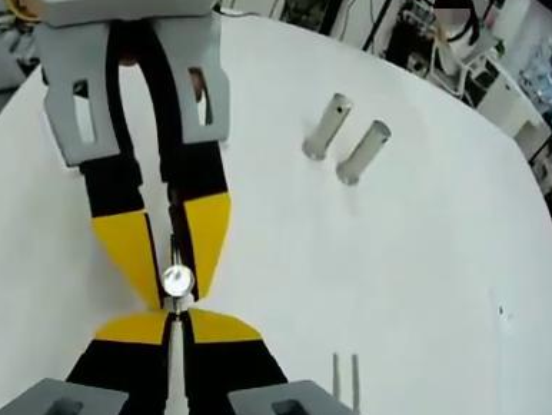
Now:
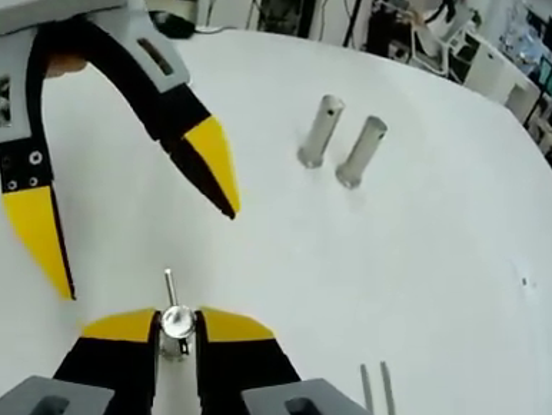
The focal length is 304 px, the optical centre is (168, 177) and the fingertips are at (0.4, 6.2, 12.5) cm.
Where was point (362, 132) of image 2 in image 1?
[366, 134]
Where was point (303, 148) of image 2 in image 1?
[309, 140]
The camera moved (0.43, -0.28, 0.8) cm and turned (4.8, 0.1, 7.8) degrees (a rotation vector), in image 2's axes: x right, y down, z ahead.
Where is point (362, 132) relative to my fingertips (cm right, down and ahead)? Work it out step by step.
Same point in image 1: (366, 134)
Lens distortion: too large to triangulate
Depth ≈ 20.5 cm
Right of the camera ≈ 15.5 cm
Down from the camera ≈ -3.6 cm
Offset = (right, down, depth) − fingertips = (15.5, -3.6, 20.5) − (0.4, 6.2, 12.5) = (15.1, -9.8, 8.0) cm
Between the fingers? no
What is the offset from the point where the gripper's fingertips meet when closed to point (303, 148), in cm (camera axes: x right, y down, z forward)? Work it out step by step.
Same point in image 1: (309, 140)
Lens distortion: too large to triangulate
Depth ≈ 24.9 cm
Right of the camera ≈ 12.0 cm
Down from the camera ≈ -2.6 cm
Offset = (right, down, depth) − fingertips = (12.0, -2.6, 24.9) − (0.4, 6.2, 12.5) = (11.6, -8.8, 12.4) cm
Between the fingers? no
